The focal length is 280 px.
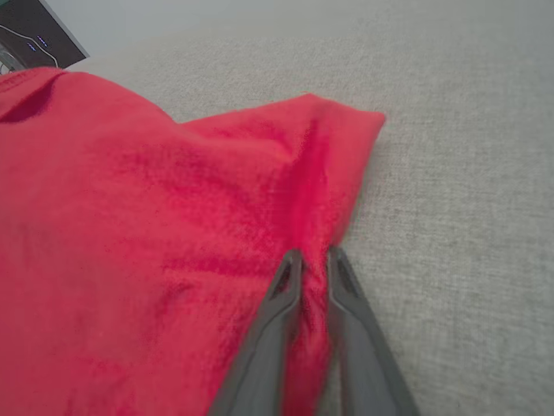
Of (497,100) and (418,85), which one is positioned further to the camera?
(418,85)

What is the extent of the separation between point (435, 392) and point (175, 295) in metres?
0.09

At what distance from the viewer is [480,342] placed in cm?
6.9

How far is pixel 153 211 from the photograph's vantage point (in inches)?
4.54

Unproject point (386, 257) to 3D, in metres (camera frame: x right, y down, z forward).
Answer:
(0.036, 0.016, 0.092)

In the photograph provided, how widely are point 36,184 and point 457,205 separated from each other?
0.17 metres

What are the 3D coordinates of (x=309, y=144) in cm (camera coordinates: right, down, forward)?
(1.3, -2.5, 11.4)

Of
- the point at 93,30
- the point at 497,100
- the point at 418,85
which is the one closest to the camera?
the point at 497,100

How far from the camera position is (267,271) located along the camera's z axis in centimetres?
9.9

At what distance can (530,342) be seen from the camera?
0.210 feet

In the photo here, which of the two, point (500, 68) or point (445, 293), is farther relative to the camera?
point (500, 68)

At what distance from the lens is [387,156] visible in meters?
0.12

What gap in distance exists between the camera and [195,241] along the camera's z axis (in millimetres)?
108

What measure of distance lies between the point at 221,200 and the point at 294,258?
39 mm

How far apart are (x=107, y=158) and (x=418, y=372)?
136mm

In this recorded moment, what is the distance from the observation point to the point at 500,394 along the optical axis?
0.201 ft

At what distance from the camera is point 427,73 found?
0.14 m

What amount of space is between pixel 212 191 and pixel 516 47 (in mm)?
160

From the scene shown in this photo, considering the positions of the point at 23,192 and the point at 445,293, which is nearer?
the point at 445,293

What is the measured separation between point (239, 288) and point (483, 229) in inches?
3.24

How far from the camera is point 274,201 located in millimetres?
109

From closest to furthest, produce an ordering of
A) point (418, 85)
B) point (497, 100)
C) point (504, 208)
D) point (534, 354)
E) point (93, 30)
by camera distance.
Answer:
point (534, 354)
point (504, 208)
point (497, 100)
point (418, 85)
point (93, 30)

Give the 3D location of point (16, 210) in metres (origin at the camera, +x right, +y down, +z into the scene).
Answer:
(-0.106, 0.001, 0.125)
